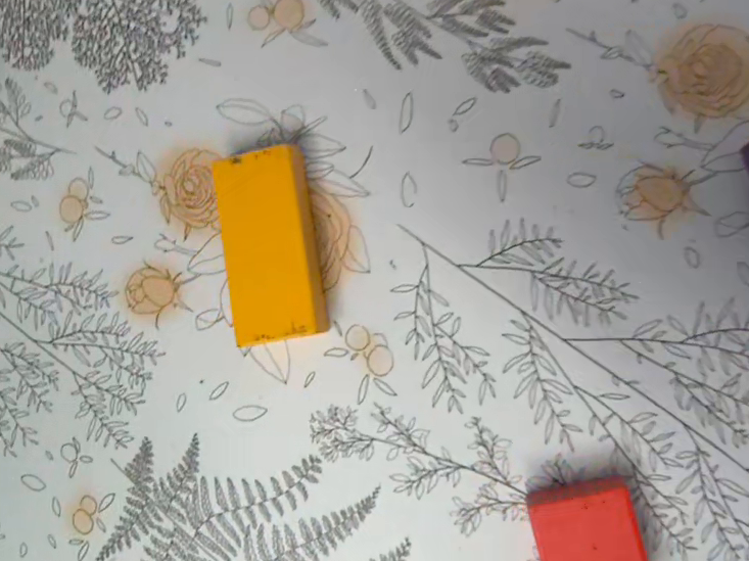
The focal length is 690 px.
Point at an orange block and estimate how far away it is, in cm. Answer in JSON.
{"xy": [581, 517], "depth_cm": 20.4}
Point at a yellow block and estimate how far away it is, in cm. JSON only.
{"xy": [262, 181], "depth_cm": 23.2}
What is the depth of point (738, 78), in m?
0.213
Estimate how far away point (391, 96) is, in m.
0.238
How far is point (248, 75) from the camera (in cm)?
25.1
